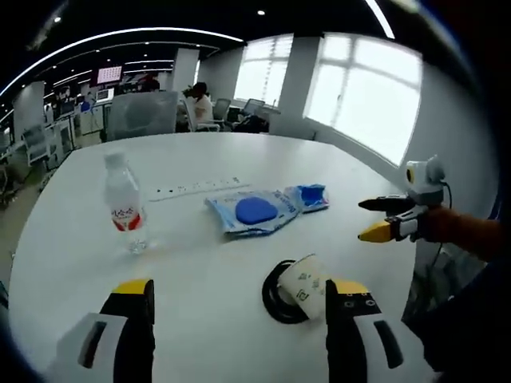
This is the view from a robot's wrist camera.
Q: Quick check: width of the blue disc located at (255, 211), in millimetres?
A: roughly 101 mm
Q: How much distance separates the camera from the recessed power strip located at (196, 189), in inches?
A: roughly 17.3 in
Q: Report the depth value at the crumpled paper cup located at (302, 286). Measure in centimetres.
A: roughly 21.1 cm
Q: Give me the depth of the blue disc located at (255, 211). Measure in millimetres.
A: roughly 383 mm
